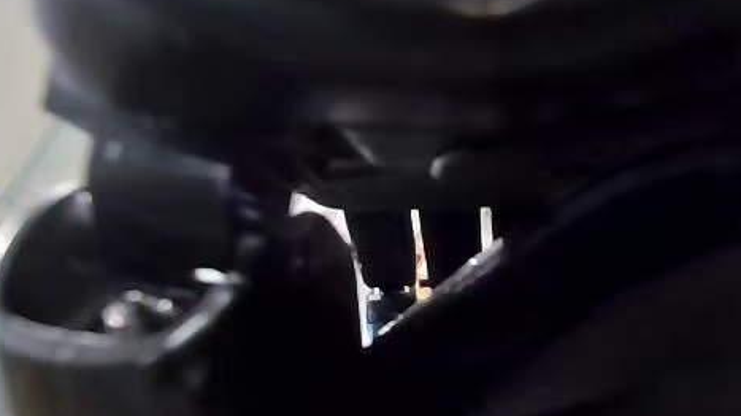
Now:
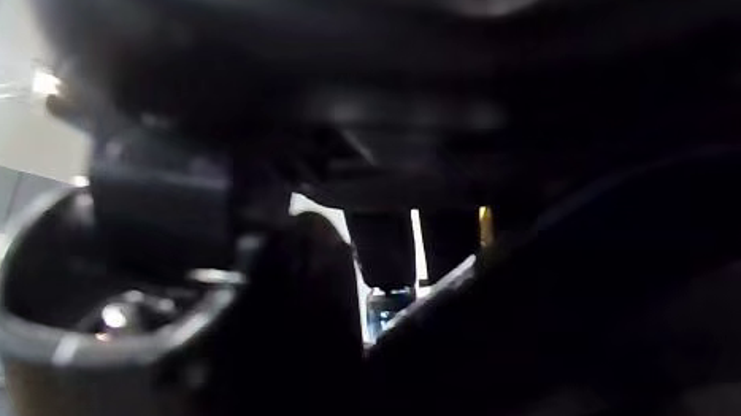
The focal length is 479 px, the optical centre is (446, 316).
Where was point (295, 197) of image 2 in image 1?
on the gripper
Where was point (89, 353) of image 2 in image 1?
on the gripper
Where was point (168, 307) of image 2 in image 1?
on the gripper
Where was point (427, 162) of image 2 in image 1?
on the gripper
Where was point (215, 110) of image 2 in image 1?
on the gripper
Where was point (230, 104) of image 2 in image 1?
on the gripper
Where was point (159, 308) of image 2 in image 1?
on the gripper
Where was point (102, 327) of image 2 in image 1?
on the gripper
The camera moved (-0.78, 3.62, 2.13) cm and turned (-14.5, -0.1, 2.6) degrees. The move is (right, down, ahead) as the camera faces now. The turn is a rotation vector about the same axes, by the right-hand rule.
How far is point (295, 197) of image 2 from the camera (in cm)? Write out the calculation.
Match in image 1: it moves with the camera, so can't triangulate
Depth by eye ≈ 6.1 cm
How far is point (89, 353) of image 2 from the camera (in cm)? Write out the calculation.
Match in image 1: it moves with the camera, so can't triangulate
Depth by eye ≈ 4.4 cm
